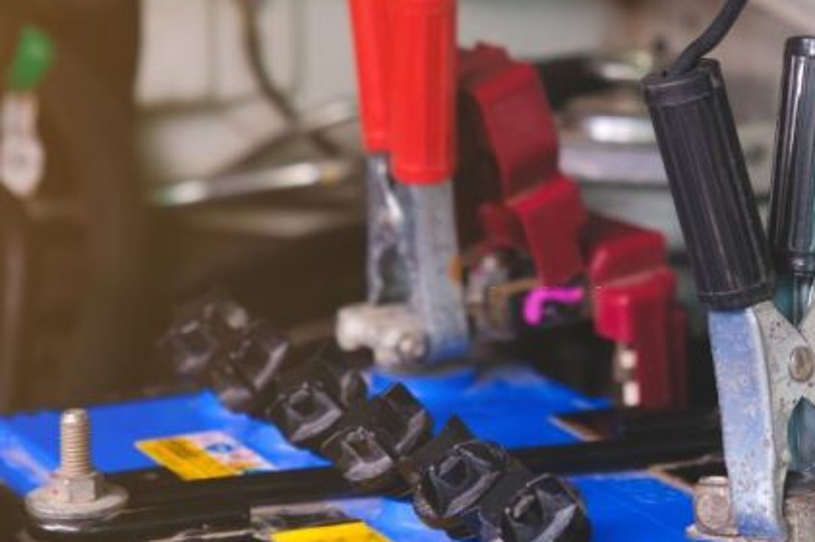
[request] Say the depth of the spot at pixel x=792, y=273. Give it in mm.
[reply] 844
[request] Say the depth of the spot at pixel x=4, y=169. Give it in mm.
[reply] 1281
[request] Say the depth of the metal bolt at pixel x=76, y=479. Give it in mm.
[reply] 902
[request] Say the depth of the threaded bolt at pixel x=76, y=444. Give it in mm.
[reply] 901
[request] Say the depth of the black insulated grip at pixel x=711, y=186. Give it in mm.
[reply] 823
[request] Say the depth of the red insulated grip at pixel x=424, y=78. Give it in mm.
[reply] 981
